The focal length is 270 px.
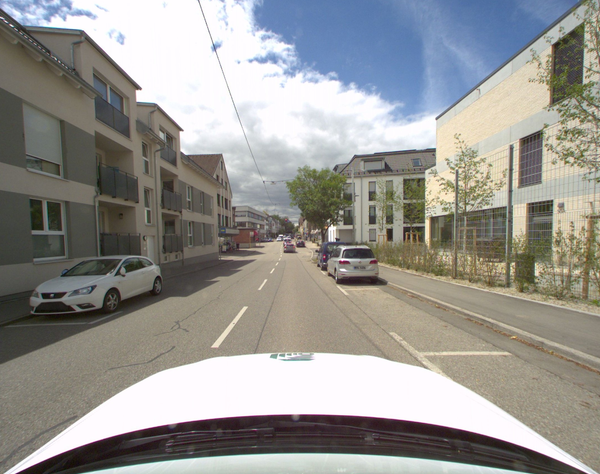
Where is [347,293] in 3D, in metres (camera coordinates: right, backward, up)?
(1.53, -8.96, -1.86)

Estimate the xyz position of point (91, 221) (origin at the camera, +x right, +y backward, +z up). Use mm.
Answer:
(-8644, -10877, 605)

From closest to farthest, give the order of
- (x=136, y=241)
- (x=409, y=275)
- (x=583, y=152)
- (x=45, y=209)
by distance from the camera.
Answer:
(x=583, y=152) < (x=45, y=209) < (x=409, y=275) < (x=136, y=241)

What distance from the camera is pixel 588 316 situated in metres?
5.20

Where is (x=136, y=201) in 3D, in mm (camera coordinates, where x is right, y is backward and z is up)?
(-8665, -14076, 1831)

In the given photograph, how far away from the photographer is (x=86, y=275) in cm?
654

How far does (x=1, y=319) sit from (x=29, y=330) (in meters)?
1.39

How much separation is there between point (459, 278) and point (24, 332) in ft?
40.7

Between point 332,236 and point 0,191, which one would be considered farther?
point 332,236

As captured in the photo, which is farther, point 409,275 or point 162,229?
point 162,229

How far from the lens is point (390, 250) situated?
54.9ft

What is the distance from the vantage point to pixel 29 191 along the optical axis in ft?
27.0

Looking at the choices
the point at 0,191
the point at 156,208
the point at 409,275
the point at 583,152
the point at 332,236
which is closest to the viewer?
the point at 583,152

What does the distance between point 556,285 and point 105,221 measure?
703 inches

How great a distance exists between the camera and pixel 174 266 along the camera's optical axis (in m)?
18.5

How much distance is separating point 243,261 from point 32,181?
19354mm

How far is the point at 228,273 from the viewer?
1576 cm

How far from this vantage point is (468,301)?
6861 millimetres

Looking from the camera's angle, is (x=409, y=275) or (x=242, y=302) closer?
(x=242, y=302)

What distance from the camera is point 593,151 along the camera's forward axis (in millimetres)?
6258

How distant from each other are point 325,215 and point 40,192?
1761cm

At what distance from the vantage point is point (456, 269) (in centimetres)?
1036

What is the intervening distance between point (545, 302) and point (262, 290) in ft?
25.4
